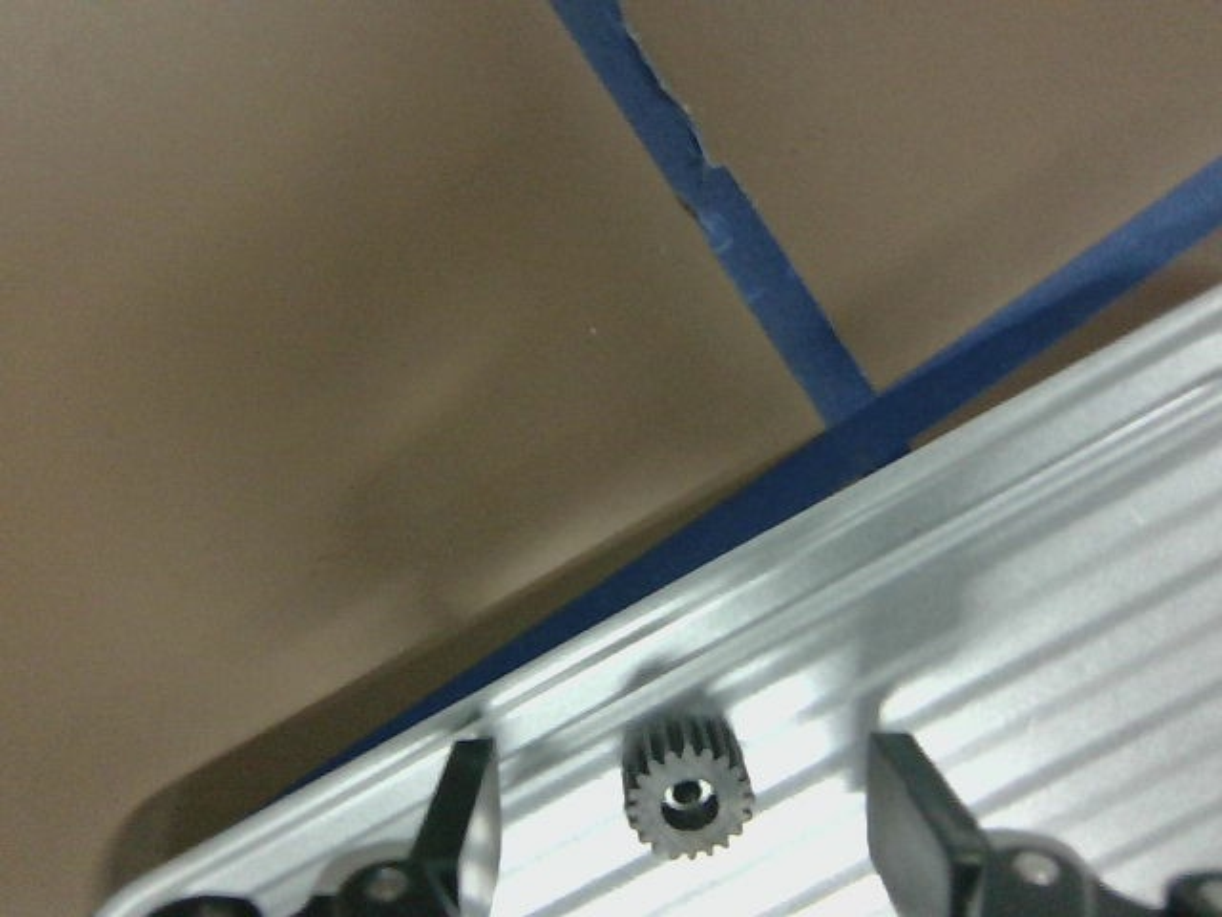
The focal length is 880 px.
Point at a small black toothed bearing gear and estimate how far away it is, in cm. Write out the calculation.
Location: (690, 797)
Edge pixels: (625, 801), (745, 768)
Size in the image = √((745 − 625)² + (801 − 768)²) = 124 px
Real size ≈ 2.0 cm
Distance from the camera = focal length × real size ÷ size in the image = 880 × 2.0 ÷ 124 = 14.2 cm
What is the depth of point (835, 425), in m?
0.15
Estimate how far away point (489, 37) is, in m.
0.15
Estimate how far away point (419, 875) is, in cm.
10.9
